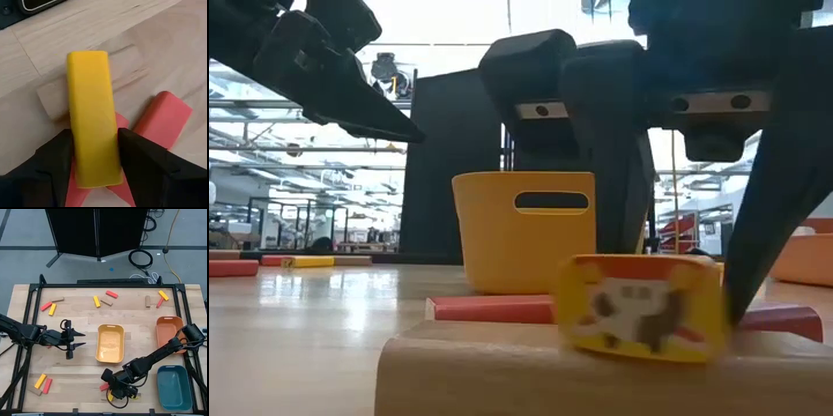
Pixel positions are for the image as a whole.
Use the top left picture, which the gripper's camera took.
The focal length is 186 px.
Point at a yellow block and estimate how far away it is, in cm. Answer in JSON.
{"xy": [90, 121], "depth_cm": 9.7}
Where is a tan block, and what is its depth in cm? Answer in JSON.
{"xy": [56, 95], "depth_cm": 11.0}
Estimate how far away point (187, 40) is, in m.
0.15
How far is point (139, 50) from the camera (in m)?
0.14
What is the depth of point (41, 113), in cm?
12.1
